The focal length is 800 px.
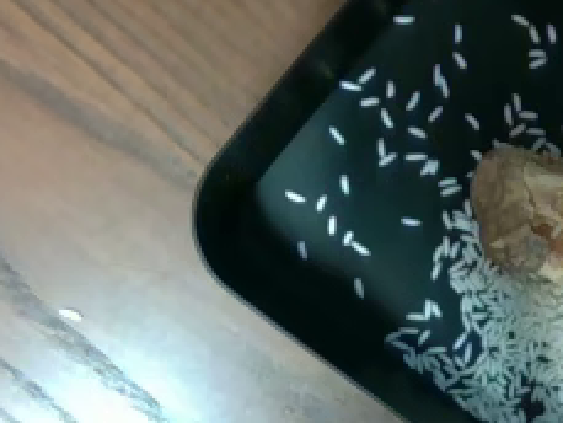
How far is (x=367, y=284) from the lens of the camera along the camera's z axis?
26.5 cm

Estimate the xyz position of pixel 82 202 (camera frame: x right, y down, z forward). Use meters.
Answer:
(-0.059, -0.002, 0.272)

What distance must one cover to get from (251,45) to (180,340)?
9.7 cm

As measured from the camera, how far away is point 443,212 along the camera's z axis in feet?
0.86

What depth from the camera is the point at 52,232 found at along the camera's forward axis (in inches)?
10.71

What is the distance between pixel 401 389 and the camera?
260 mm

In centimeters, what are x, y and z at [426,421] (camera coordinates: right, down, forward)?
(4.7, 6.9, 25.7)

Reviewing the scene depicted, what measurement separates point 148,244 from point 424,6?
117 mm

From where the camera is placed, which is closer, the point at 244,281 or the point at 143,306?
the point at 244,281

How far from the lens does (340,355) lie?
0.831 ft

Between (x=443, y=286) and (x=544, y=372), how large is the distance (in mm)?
47

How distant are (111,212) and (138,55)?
50 millimetres

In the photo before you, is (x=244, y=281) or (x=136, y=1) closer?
(x=244, y=281)

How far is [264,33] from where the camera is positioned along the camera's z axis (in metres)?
0.27

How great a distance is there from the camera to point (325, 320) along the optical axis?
0.866 ft

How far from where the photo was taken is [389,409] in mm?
269

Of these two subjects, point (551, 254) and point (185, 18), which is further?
point (185, 18)

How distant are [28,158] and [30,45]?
0.114 feet

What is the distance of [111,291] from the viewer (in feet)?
0.89

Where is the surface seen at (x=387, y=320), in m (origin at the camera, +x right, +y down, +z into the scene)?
(0.035, 0.036, 0.265)

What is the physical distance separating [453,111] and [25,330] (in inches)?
5.94
